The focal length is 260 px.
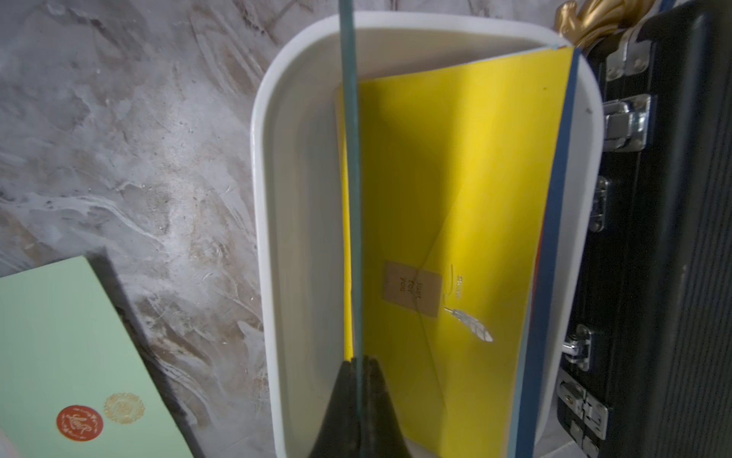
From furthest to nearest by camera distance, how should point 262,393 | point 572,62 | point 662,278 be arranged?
1. point 262,393
2. point 662,278
3. point 572,62

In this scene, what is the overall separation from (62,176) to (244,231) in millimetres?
110

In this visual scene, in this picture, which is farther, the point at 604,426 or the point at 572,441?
the point at 572,441

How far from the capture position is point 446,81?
0.392 ft

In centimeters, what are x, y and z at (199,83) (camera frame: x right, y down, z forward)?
(-9.7, -8.1, 15.6)

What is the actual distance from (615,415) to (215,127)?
328 mm

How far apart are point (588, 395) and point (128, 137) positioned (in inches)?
14.34

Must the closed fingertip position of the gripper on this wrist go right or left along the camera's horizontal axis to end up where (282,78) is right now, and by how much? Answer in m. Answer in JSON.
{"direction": "left", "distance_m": 0.032}

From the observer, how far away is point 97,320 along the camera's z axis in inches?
7.00

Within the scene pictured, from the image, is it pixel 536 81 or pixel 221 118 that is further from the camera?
pixel 221 118

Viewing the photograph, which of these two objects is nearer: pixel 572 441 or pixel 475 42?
pixel 475 42

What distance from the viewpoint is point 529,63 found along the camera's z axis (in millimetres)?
105

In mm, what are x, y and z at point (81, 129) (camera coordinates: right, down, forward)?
(-168, -54, 154)

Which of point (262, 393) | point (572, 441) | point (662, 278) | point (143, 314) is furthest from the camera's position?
point (572, 441)

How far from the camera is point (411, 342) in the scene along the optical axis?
15.7cm

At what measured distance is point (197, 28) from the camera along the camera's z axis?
15.0 cm

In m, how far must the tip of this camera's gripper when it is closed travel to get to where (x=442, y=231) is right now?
0.07

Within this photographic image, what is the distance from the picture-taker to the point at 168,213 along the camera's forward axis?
170mm

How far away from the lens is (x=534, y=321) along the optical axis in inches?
5.20

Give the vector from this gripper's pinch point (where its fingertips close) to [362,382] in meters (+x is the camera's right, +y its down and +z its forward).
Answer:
(0.000, -0.005, -0.015)

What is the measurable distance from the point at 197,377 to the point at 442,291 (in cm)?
19.5

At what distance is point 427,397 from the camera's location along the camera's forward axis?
160mm

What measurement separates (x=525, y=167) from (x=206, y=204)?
185mm

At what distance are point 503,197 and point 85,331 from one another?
27.6cm

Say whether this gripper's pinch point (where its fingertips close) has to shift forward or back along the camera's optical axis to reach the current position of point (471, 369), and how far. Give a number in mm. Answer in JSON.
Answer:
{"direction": "forward", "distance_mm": 48}

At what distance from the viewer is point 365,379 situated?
82 mm

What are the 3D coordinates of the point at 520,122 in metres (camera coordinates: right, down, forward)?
(0.068, -0.041, 0.110)
